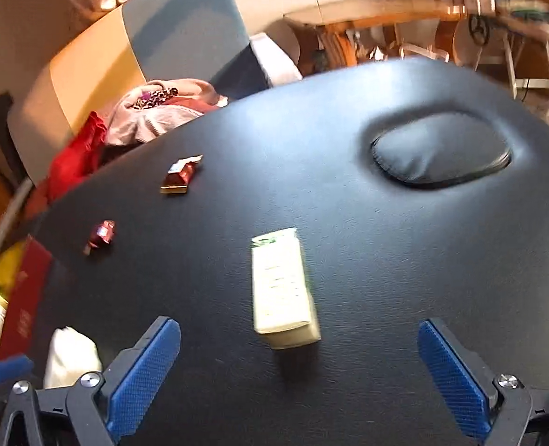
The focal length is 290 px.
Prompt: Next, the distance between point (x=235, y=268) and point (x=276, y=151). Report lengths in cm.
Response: 15.2 centimetres.

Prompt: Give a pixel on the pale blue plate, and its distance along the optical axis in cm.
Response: The camera can't see the pale blue plate from here.

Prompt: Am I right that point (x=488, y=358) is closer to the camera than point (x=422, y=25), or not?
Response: Yes.

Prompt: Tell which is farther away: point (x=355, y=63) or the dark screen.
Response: I can't answer that: there isn't a dark screen in the photo.

